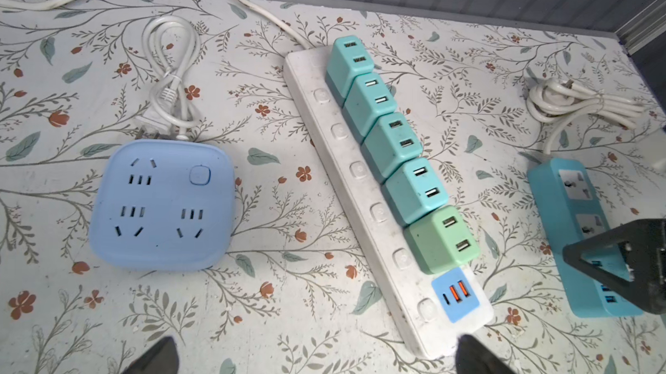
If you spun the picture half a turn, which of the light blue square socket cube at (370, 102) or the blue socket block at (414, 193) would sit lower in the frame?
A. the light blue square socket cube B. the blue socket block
A. the light blue square socket cube
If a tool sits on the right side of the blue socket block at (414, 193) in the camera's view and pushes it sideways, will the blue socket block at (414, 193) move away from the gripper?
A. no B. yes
A. no
